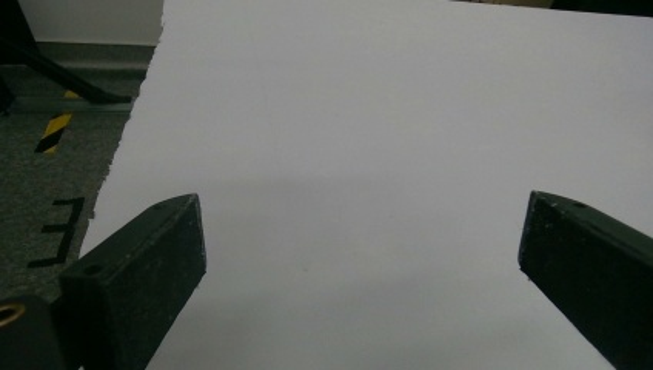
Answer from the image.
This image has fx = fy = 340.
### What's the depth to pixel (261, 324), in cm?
13.7

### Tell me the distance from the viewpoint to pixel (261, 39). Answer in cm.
31.2

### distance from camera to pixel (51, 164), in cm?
88.4

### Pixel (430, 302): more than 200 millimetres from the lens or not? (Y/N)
N

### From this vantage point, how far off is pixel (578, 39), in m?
0.415

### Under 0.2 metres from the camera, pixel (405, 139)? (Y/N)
N

